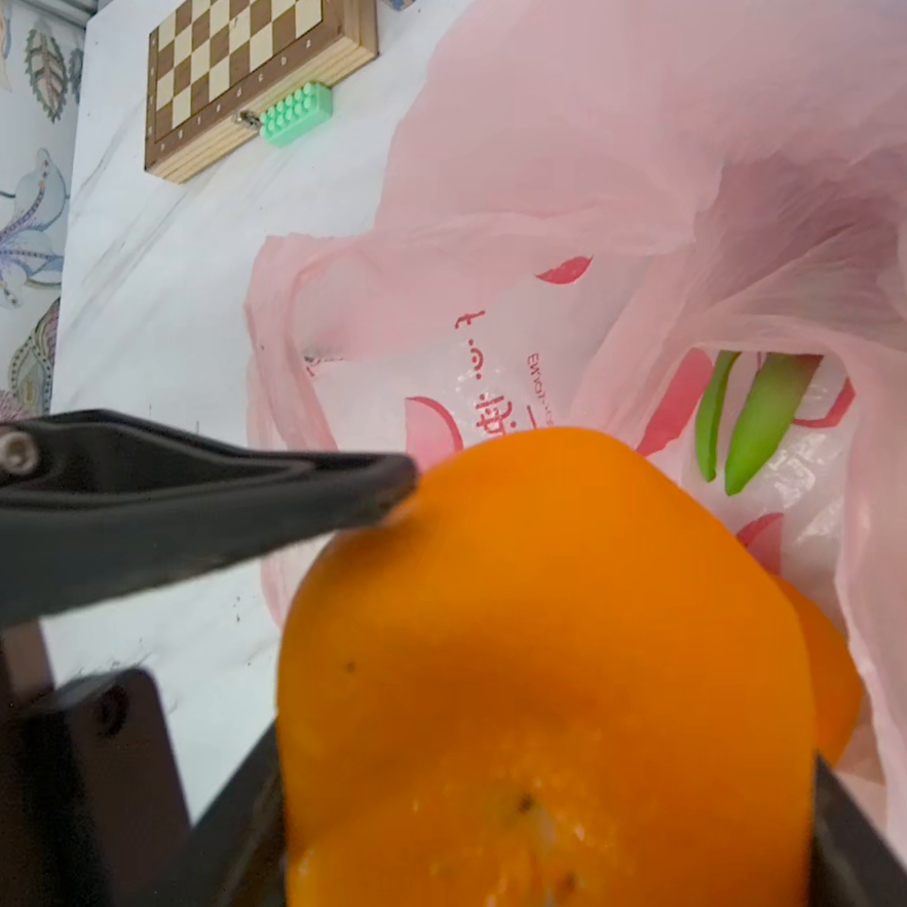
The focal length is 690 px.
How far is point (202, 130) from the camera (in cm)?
51.1
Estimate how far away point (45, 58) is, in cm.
75.4
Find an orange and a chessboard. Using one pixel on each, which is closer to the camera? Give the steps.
Orange: pixel (543, 723), depth ≈ 6.9 cm
Chessboard: pixel (270, 30), depth ≈ 47.1 cm
Comparison: 6.9 < 47.1
Closer to the camera: orange
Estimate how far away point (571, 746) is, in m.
0.068
